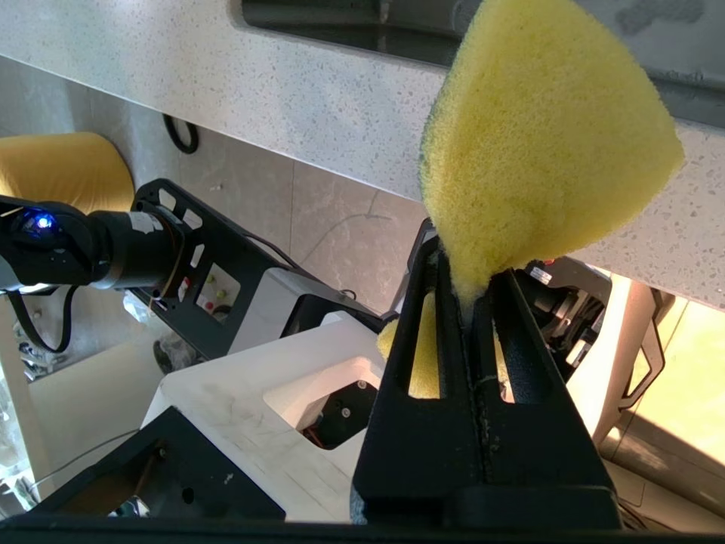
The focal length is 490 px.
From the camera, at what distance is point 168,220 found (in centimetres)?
59.6

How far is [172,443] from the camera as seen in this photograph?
0.27m

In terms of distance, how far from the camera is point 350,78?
15.14 inches

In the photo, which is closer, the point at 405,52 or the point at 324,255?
the point at 405,52

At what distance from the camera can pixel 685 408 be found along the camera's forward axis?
113.1cm

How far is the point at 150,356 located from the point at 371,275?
3.601 feet

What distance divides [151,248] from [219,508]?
15.04 inches

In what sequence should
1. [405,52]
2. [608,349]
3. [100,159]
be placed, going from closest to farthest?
[405,52], [608,349], [100,159]

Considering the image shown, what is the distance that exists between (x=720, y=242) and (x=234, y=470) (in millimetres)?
300

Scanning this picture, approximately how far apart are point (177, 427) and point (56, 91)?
269.4 cm

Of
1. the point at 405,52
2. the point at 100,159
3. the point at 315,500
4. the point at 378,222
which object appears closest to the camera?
the point at 315,500

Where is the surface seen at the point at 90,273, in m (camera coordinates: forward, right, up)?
(0.517, -0.271, -0.002)

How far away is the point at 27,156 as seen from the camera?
6.515ft

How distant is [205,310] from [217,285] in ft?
0.11

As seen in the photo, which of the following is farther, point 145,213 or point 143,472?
point 145,213

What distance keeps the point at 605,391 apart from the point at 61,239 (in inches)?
37.87

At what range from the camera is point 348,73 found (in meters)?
0.39

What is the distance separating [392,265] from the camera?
1545 millimetres

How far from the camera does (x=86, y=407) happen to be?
185.9cm

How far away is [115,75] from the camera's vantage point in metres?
0.57

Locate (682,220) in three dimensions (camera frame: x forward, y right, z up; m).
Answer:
(0.274, 0.192, 0.031)

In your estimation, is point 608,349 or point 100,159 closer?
point 608,349

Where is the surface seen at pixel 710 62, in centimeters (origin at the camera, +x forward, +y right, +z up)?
(39.6, 30.4, 18.4)
